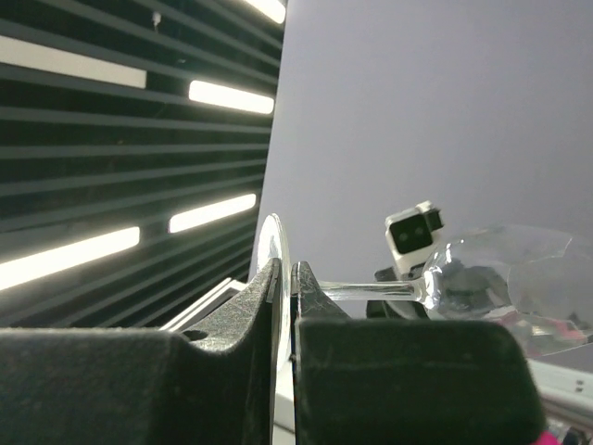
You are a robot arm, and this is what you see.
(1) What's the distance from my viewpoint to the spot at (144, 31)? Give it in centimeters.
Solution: I'd say 173.7 centimeters.
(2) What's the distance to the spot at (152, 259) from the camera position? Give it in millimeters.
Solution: It's about 2275 millimeters away.
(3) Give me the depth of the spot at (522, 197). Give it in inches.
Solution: Around 27.5 inches.
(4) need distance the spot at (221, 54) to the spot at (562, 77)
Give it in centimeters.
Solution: ~213.7 centimeters
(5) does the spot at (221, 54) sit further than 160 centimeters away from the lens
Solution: Yes
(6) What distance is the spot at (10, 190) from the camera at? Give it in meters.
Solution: Looks like 1.387 meters.
